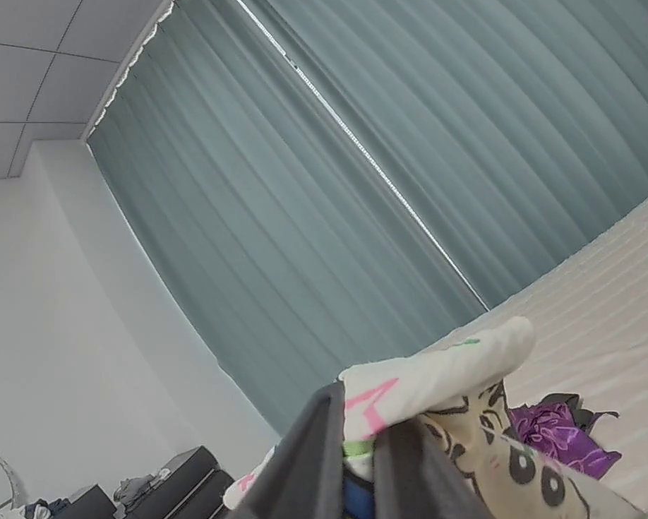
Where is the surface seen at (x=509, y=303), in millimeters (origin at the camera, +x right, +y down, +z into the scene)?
(698, 183, 1296)

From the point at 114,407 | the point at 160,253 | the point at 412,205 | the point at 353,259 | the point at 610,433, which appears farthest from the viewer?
the point at 160,253

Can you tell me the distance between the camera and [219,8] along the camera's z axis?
5.906 ft

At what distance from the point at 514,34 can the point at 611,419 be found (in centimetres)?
150.1

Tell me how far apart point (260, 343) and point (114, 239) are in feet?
4.125

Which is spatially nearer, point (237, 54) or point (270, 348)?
point (237, 54)

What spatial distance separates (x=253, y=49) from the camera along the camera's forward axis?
1.779 metres

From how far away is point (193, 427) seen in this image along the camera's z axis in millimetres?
2115

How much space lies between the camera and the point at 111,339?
222.6 cm

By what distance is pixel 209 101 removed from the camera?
6.523 feet

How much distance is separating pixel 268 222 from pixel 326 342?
750mm

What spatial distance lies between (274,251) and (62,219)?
151.8cm

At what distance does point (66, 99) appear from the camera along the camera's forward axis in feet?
6.900

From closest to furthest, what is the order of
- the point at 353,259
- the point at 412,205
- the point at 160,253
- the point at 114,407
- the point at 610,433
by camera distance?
the point at 610,433 < the point at 412,205 < the point at 353,259 < the point at 114,407 < the point at 160,253

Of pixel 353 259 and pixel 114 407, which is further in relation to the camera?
pixel 114 407

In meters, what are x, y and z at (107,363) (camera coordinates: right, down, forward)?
(-1.441, 0.728, 2.259)

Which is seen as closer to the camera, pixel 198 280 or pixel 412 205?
pixel 412 205

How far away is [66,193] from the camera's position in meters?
2.237

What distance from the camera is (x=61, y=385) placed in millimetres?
1953

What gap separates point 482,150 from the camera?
1474 millimetres

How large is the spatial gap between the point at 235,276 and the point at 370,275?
0.864 meters

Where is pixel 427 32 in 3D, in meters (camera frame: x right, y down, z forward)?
(0.468, -1.017, 1.411)

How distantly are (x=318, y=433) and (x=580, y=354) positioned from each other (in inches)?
35.67
